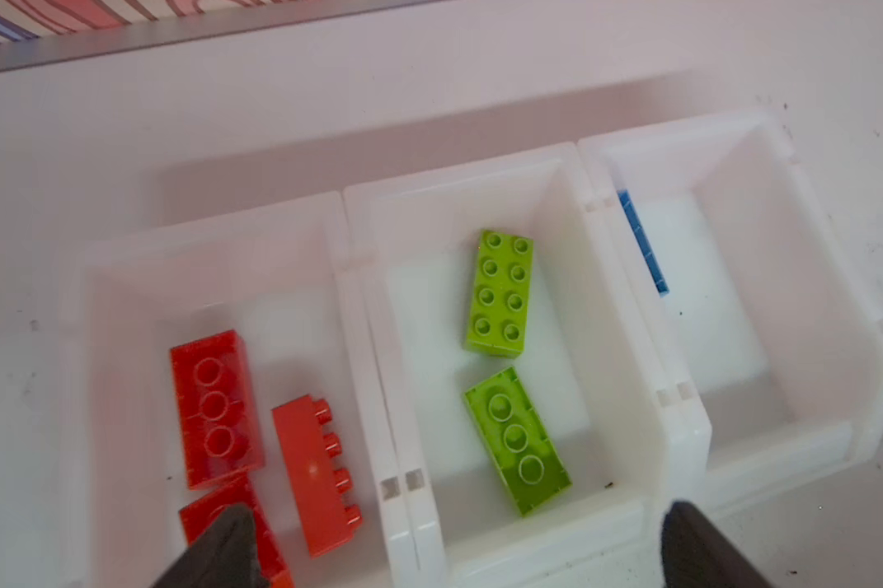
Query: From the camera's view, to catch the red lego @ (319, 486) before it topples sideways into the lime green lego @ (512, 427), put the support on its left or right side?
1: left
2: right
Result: 2
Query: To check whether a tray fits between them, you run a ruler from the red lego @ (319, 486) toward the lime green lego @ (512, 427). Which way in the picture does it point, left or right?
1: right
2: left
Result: 1
